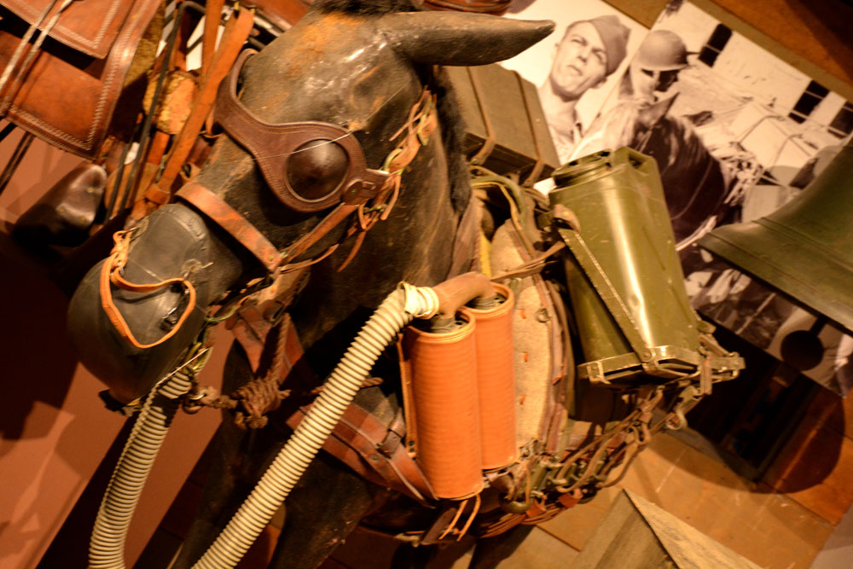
In this picture, how far from the camera is the olive drab container in feet? Round it. Answer: The distance from the camera to the olive drab container comes out to 5 feet.
